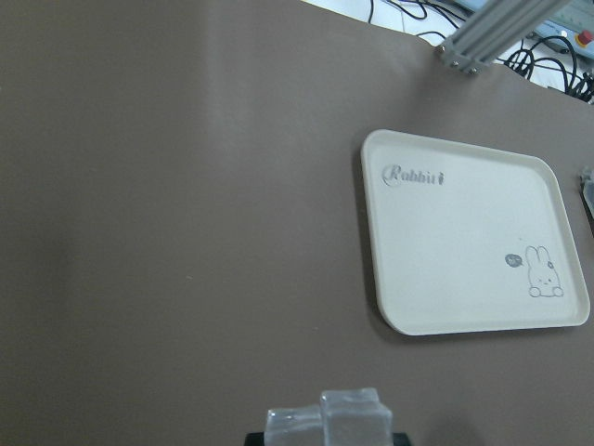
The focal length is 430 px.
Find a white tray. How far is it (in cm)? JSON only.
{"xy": [473, 246], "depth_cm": 49.0}
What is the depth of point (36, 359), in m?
0.290
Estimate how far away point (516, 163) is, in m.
0.568
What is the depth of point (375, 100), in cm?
50.0
